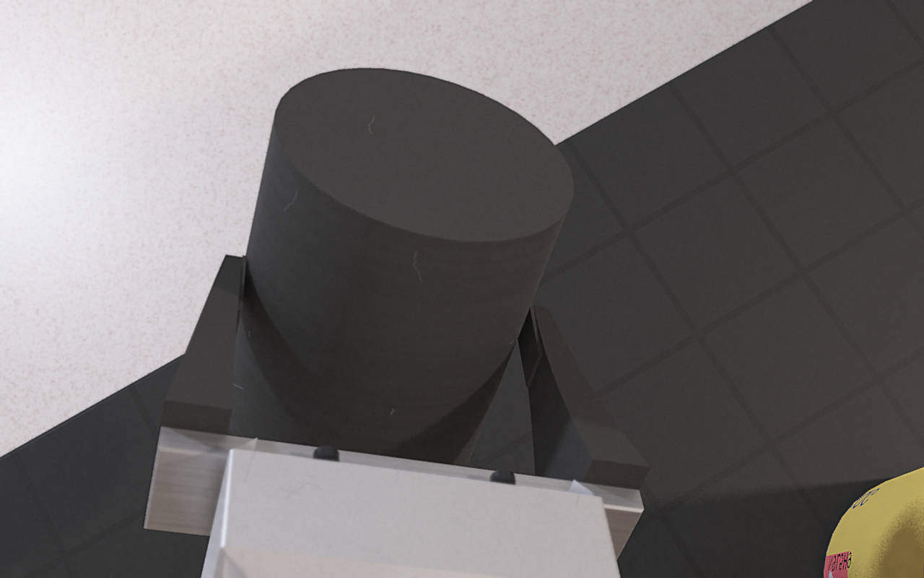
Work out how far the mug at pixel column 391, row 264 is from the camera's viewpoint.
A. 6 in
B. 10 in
B
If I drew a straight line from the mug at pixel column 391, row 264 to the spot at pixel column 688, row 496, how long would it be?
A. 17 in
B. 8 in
B
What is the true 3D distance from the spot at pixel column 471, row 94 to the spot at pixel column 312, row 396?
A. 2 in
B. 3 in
B
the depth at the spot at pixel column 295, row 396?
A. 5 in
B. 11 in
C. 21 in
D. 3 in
B
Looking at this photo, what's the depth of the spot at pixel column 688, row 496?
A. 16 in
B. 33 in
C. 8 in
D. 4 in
A
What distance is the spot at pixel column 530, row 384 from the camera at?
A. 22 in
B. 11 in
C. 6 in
B
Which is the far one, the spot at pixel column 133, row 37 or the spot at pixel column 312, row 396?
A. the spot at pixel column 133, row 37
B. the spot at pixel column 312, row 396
A
